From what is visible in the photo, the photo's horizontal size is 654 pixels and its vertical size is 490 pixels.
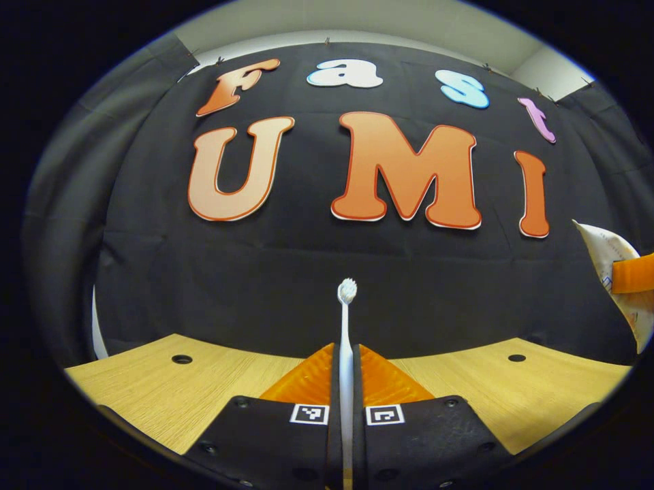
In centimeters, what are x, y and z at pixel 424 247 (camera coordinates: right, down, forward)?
(23.5, 0.6, 48.8)

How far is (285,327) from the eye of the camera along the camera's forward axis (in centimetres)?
51.5

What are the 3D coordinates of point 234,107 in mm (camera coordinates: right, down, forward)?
(-295, -475, 492)

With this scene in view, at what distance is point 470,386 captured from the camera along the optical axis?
0.312m

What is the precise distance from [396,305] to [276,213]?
0.388 m

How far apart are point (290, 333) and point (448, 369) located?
1.431ft

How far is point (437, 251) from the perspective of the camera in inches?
19.21

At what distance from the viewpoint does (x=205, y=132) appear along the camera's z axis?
50.5 cm

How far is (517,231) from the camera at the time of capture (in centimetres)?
46.0

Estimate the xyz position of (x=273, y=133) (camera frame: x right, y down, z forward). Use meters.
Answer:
(-0.146, -0.330, 0.491)

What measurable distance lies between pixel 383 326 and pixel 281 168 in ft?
1.688

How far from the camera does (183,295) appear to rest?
0.523 m

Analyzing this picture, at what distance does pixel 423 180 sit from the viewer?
474 mm

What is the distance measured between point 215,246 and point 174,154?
0.392 m

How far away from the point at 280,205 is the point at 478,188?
0.520 m

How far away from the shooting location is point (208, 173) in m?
0.508

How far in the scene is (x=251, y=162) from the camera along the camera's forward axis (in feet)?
1.635

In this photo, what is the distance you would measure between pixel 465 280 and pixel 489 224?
0.605ft
